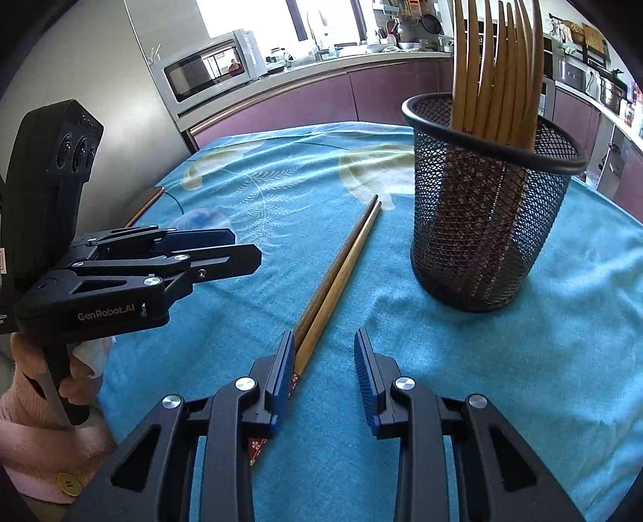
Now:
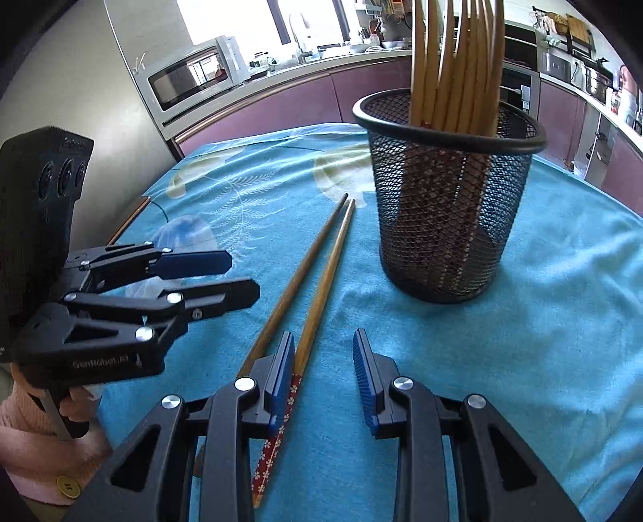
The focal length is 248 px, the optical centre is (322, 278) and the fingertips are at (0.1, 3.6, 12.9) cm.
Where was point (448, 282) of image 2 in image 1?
[481, 292]
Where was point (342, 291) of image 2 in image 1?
[373, 295]
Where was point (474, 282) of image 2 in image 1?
[505, 293]
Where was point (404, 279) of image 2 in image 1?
[439, 286]
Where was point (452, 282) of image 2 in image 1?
[485, 292]
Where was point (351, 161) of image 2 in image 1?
[377, 161]
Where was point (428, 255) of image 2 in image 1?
[464, 264]
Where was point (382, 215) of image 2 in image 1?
[419, 218]
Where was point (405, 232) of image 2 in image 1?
[442, 239]
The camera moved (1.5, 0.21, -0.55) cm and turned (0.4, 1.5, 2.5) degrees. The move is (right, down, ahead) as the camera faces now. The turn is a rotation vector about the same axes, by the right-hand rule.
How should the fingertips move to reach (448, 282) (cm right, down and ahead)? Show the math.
Match in image 1: (481, 292)
Lens distortion: too large to triangulate
Depth ≈ 11.8 cm
Right of the camera ≈ 6.6 cm
Down from the camera ≈ 0.3 cm
From the fingertips = (right, down, depth) - fingertips = (6.6, 0.3, 11.8) - (0.1, 3.6, 12.9) = (6.5, -3.3, -1.1) cm
Would closing now pinch that exact spot? no
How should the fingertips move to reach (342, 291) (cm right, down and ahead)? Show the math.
Match in image 1: (373, 295)
Lens distortion: small
Without the rotation = (373, 295) rotated by (-0.4, -1.5, -2.5) degrees = (367, 295)
Shift in x = 367 - 342 = 25 px
Pixels from centre = 367 - 322 = 45 px
Depth = (focal length × move right - pixels from centre × move ahead) / shift = (248 × 1.5 - 45 × (-0.55)) / 25 = (372 - (-24.75)) / 25 = 396.75 / 25 = 15.9 cm
Right of the camera = (x - centre x) × depth / focal length = (342 - 322) × 15.9 / 248 = 1.3 cm
Down from the camera = (y - centre y) × depth / focal length = (291 - 278) × 15.9 / 248 = 0.8 cm
From the fingertips = (right, down, depth) - fingertips = (1.3, 0.8, 15.9) - (0.1, 3.6, 12.9) = (1.2, -2.8, 3.0) cm
Would closing now pinch that exact spot? no
